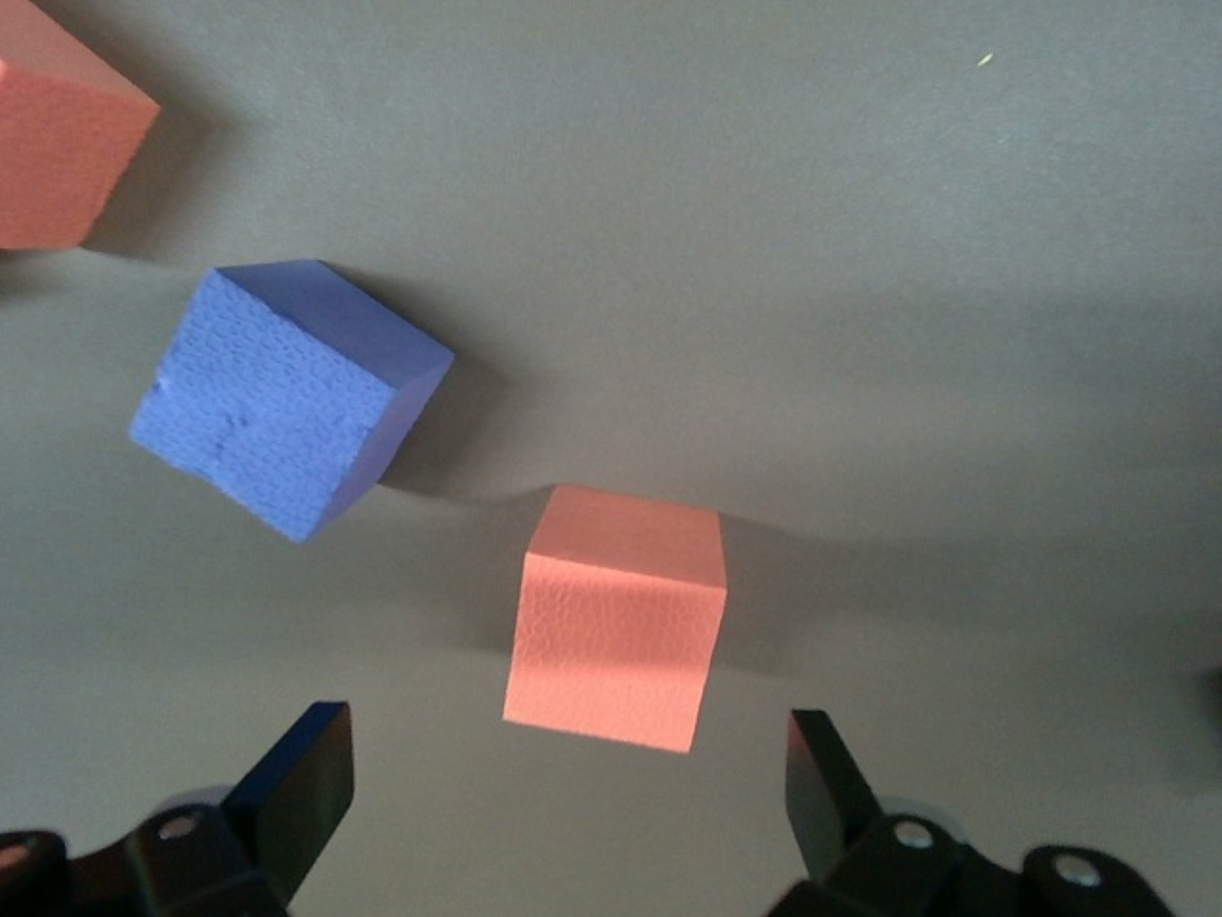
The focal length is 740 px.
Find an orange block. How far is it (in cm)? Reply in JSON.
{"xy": [621, 602], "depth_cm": 21.3}
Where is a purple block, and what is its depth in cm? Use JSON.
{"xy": [291, 390], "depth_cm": 20.3}
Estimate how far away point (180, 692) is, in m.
0.307
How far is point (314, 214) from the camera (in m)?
0.247
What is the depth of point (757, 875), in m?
0.319
